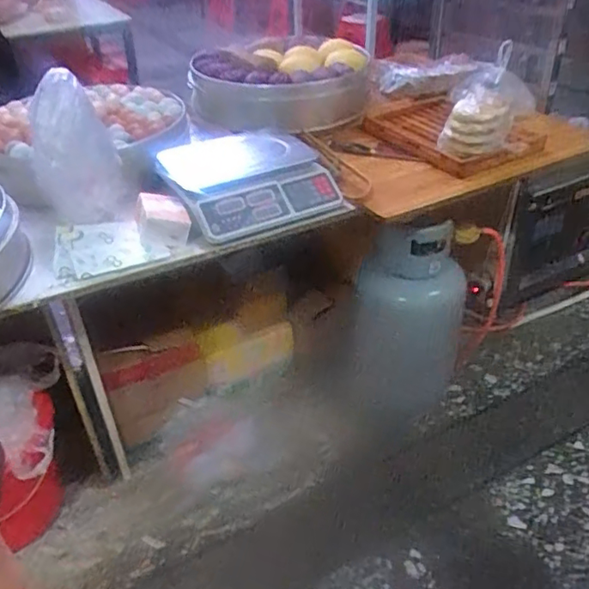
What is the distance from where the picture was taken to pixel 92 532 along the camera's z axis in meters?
1.56

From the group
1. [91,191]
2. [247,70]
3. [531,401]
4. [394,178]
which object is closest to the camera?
[91,191]

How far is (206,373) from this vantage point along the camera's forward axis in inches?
67.81

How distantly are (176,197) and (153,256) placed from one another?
16.3 cm

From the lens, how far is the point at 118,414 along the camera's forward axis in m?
1.71

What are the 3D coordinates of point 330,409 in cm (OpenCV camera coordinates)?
(11.5, 36.1, 182.1)

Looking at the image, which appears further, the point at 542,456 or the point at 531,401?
the point at 531,401

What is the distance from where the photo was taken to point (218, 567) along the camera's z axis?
149.3 centimetres

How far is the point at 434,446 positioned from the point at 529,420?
33.0cm

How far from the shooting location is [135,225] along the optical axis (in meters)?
1.23

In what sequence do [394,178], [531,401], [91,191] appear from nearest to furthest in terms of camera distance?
[91,191] → [394,178] → [531,401]

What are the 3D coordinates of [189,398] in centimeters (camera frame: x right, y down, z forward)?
(-31.5, 31.3, 173.6)

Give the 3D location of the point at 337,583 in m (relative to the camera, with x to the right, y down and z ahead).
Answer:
(0.108, 0.717, 1.436)

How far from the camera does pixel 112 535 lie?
1567 millimetres

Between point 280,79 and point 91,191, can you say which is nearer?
point 91,191

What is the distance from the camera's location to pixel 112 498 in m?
1.65

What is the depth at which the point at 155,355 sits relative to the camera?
160.6cm

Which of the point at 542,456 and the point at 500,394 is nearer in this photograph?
the point at 542,456

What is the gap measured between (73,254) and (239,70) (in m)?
0.76

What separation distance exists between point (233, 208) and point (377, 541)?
3.146 ft

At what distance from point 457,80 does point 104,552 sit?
1.62 m

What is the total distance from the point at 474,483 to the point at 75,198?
4.261ft

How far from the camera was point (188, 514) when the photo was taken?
1.61m
